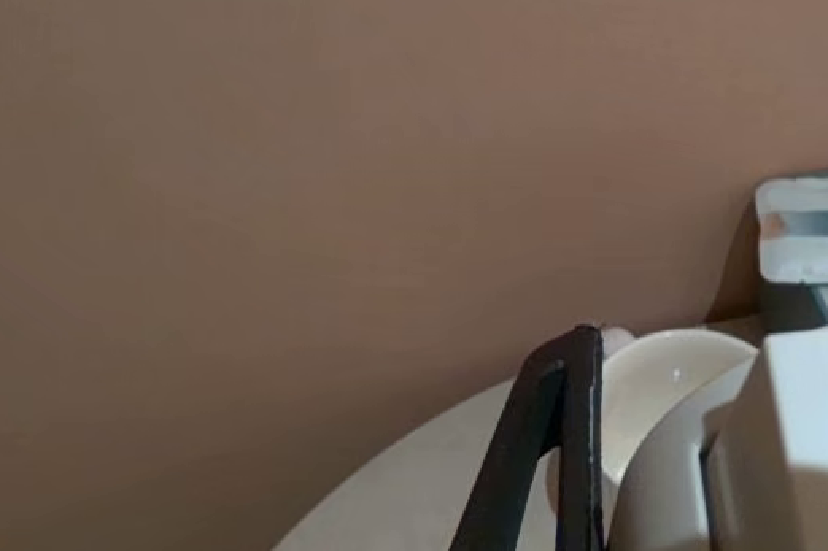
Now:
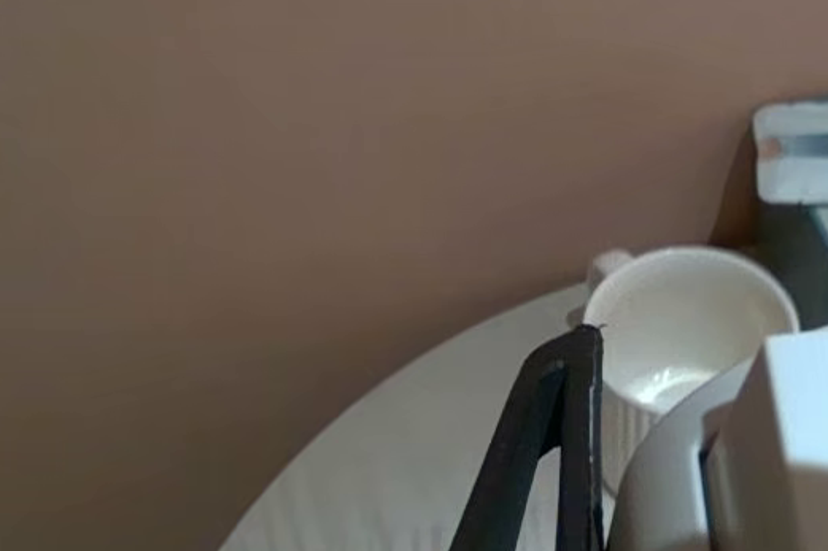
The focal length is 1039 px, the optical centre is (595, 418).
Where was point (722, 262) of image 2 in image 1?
[723, 344]
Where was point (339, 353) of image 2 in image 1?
[334, 423]
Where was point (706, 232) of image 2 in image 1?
[704, 312]
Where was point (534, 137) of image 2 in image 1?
[533, 213]
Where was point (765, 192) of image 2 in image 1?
[767, 272]
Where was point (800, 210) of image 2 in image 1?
[802, 290]
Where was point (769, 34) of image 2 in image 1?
[772, 112]
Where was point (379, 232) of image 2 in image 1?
[375, 306]
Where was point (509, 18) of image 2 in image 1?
[508, 100]
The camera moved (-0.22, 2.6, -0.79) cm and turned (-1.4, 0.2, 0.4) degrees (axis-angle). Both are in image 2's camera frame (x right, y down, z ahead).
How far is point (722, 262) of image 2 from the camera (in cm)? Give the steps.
Same point in image 1: (723, 344)
Lens distortion: small
Without the rotation = (723, 344) rotated by (1.4, -0.2, -0.4) degrees = (719, 318)
Parallax in y = 318 - 262 = 56 px
Pixels from centre = 318 - 418 = -100 px
Depth = (focal length · move down - pixels from centre · move ahead) / parallax = (1039 · 2.6 - (-100) · (-0.79)) / 56 = (2701.4 - 79) / 56 = 2622.4 / 56 = 46.8 cm
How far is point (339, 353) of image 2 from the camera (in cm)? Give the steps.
Same point in image 1: (334, 423)
Lens distortion: small
Without the rotation = (334, 423) rotated by (1.4, -0.2, -0.4) degrees = (330, 399)
Parallax in y = 399 - 353 = 46 px
Pixels from centre = 399 - 418 = -19 px
Depth = (focal length · move down - pixels from centre · move ahead) / parallax = (1039 · 2.6 - (-19) · (-0.79)) / 46 = (2701.4 - 15.01) / 46 = 2686.39 / 46 = 58.4 cm
